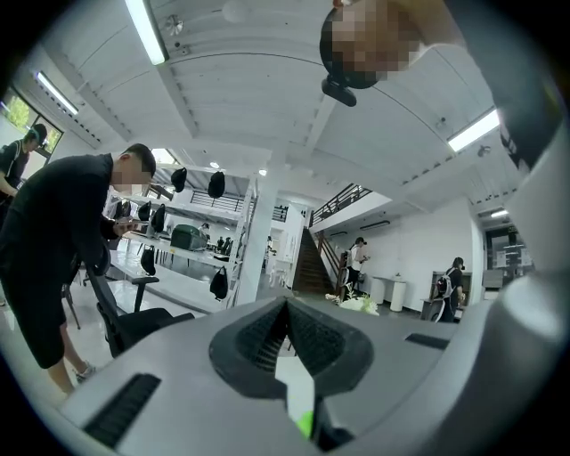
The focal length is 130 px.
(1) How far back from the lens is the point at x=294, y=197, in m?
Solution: ~5.768 m
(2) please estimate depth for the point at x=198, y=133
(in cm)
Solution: ~175.9 cm
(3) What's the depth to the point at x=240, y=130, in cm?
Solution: ~176.0 cm
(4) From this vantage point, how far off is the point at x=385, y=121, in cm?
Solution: ~110.3 cm
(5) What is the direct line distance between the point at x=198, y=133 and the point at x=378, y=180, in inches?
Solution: ~127.3 in
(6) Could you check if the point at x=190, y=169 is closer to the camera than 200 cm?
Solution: yes
